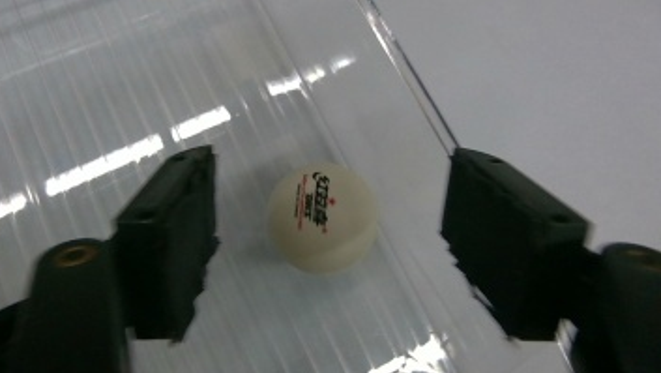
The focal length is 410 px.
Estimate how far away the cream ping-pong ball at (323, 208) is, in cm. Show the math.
Actual span ≈ 3.9 cm
Edge pixels: (323, 164), (323, 272)
Span in the image = 272 - 164 = 108 px
Distance from the camera = focal length · actual span / span in the image = 410 · 3.9 / 108 = 14.8 cm
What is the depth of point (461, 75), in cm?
19.3
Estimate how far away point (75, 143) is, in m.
0.168
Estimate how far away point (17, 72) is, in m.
0.172
